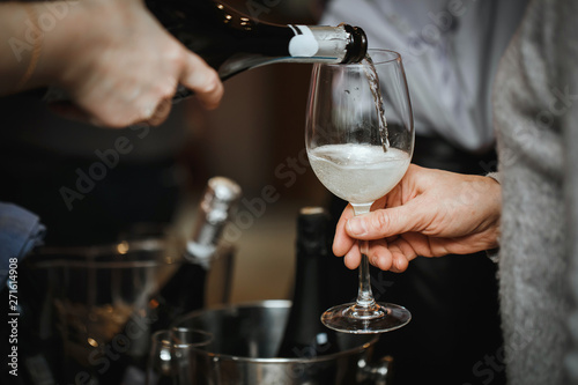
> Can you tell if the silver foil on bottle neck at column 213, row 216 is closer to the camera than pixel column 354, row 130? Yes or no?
No.
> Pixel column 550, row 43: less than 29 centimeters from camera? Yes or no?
No.
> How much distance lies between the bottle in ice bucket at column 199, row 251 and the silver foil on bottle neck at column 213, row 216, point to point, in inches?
1.6 inches.
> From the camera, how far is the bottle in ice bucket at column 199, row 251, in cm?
102.6 centimeters.
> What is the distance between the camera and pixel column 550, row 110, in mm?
713 millimeters.
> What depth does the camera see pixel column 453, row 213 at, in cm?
92.5 centimeters.
